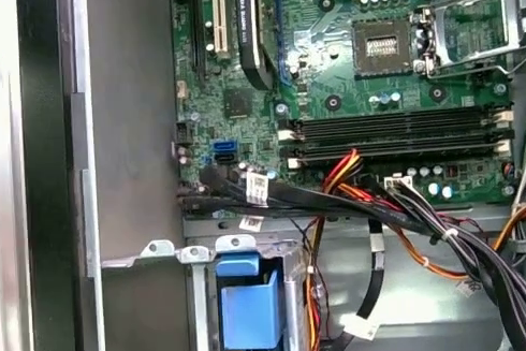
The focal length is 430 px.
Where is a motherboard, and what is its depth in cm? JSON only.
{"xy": [311, 57], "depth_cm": 31.4}
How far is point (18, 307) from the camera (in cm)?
35.9
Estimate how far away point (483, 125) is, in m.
0.294
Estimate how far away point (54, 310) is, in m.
0.168
